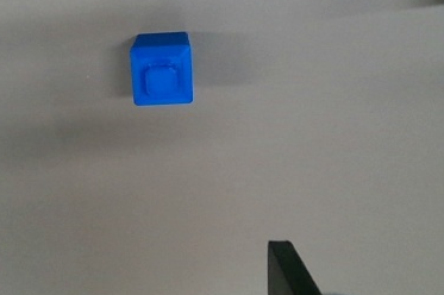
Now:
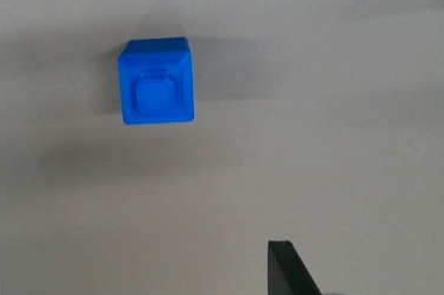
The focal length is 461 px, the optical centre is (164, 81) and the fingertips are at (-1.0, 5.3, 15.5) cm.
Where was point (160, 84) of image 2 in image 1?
[165, 72]
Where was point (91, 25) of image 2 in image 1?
[104, 21]
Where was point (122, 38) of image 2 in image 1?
[131, 32]
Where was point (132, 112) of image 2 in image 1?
[142, 95]
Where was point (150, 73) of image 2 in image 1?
[157, 63]
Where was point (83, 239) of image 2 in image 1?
[93, 205]
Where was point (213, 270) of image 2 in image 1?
[210, 231]
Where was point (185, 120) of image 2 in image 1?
[185, 102]
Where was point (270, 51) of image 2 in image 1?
[259, 44]
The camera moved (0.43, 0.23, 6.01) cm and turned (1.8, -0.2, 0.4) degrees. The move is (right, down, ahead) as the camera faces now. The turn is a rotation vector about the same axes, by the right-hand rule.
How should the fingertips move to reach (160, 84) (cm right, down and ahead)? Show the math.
Match in image 1: (165, 72)
Lens distortion: small
Corrected for the turn = (165, 72) rotated by (-1.8, 0.2, -0.4) degrees = (167, 86)
Shift in x = 167 − 160 = 7 px, too small to triangulate
Depth ≈ 27.6 cm
Right of the camera = (x − centre x) × depth / focal length = (160 − 164) × 27.6 / 461 = -0.2 cm
Down from the camera = (y − centre y) × depth / focal length = (84 − 81) × 27.6 / 461 = 0.2 cm
From the fingertips = (right, down, depth) − fingertips = (-0.2, 0.2, 27.6) − (-1.0, 5.3, 15.5) = (0.8, -5.1, 12.1) cm
Between the fingers? no
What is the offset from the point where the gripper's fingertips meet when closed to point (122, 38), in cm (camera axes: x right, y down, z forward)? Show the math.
Match in image 1: (131, 32)
Lens distortion: small, but the shift is too small to rely on once the turn is undone
Depth ≈ 34.8 cm
Right of the camera = (x − centre x) × depth / focal length = (122 − 164) × 34.8 / 461 = -3.2 cm
Down from the camera = (y − centre y) × depth / focal length = (38 − 81) × 34.8 / 461 = -3.2 cm
From the fingertips = (right, down, depth) − fingertips = (-3.2, -3.2, 34.8) − (-1.0, 5.3, 15.5) = (-2.2, -8.5, 19.3) cm
Between the fingers? no
